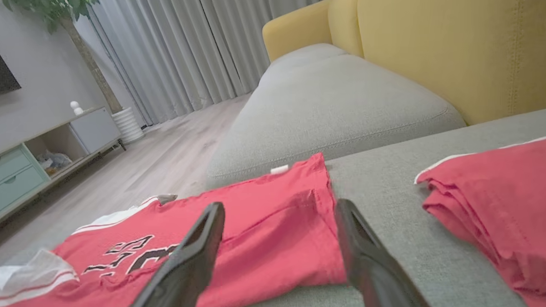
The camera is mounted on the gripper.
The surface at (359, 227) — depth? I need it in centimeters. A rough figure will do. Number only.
9
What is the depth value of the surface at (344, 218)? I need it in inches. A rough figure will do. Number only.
4
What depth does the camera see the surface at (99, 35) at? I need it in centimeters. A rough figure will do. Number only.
359
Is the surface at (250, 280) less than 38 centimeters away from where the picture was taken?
Yes.
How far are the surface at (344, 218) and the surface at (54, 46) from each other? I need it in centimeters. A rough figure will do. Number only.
376
